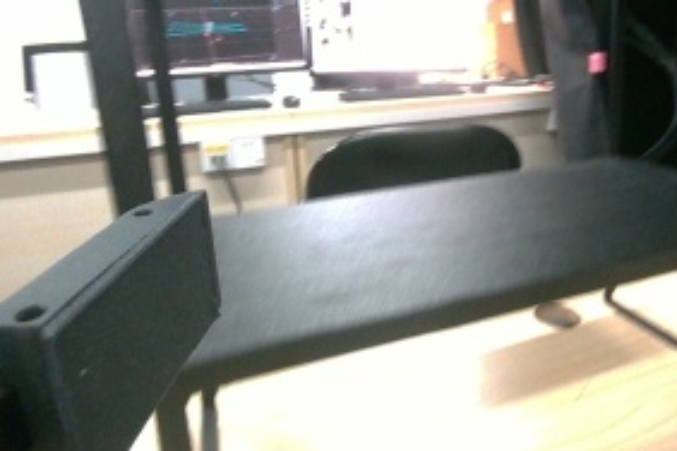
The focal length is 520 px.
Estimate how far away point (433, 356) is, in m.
0.491
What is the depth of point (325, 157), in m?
0.983
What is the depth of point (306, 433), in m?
0.397
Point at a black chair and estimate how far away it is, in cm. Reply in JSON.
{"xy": [411, 157], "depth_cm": 103.1}
